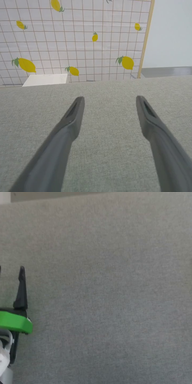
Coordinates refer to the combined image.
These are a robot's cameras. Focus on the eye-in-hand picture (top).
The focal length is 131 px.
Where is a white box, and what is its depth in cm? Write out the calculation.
Location: (45, 79)
Endpoints: (25, 80), (67, 77)
Size in pixels = sqrt((67 - 25)**2 + (80 - 77)**2) = 42 px
Real size ~ 23.0 cm
Depth = focal length * real size / size in pixels = 131 * 23.0 / 42 = 71.7 cm
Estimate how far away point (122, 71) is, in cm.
84.8
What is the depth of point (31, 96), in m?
0.262
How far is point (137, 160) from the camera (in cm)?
15.3
